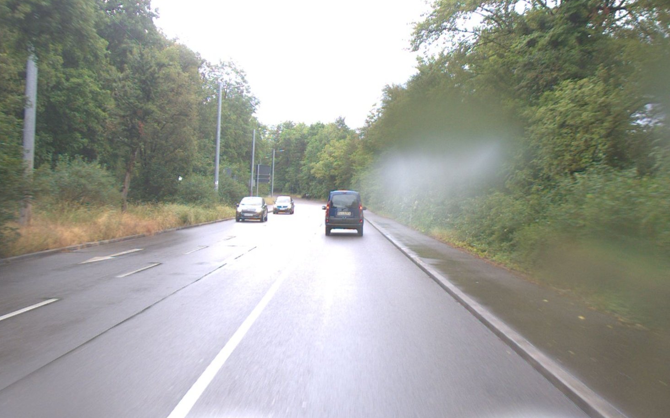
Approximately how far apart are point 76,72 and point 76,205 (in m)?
16.1

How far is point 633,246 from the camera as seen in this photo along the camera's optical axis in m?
10.9

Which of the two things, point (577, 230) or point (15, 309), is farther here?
point (577, 230)

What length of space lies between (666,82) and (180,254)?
12.5m

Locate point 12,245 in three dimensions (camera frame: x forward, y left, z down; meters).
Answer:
(17.09, 7.28, 0.79)

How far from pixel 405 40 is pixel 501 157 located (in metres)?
7.88

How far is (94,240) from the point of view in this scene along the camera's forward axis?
73.8 ft

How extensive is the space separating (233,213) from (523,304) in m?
40.8

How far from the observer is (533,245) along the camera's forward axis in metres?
15.7

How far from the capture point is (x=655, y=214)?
10061mm

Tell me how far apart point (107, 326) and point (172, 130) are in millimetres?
26254

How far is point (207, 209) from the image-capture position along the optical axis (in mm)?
42350

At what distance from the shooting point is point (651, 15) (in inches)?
539

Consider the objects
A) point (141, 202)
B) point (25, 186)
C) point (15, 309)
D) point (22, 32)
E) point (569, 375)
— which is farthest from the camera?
point (141, 202)

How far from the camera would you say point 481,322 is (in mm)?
9487

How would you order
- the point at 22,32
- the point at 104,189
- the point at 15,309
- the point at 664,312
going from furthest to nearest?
the point at 104,189, the point at 22,32, the point at 15,309, the point at 664,312

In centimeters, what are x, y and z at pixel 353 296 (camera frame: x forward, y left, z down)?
(1191, -30, 134)

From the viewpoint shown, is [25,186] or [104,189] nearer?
[25,186]

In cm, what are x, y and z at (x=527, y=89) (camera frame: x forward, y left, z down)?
(1893, -499, -295)

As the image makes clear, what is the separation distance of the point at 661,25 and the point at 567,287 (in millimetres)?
5211

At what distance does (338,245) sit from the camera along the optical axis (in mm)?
24514

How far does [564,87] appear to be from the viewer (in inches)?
695

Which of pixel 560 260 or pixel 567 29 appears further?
pixel 567 29
